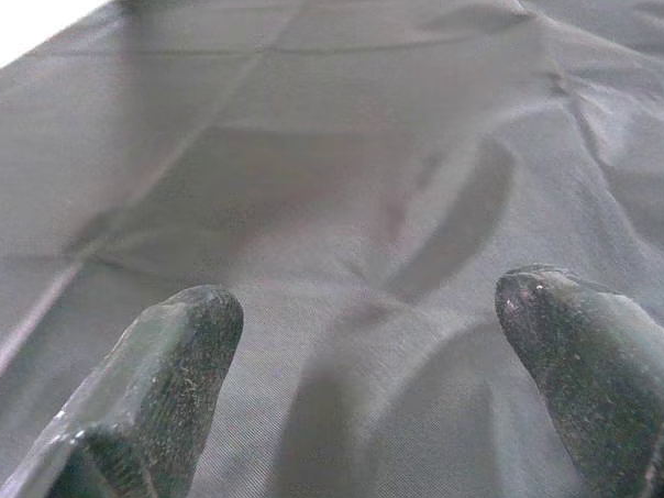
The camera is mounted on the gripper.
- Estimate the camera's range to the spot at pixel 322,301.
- Maybe 0.152 meters.
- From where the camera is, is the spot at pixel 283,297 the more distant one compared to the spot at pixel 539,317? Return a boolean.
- True
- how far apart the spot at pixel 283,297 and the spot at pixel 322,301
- Around 0.015 meters, point to point.
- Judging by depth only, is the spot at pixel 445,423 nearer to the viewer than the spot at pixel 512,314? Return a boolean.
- False
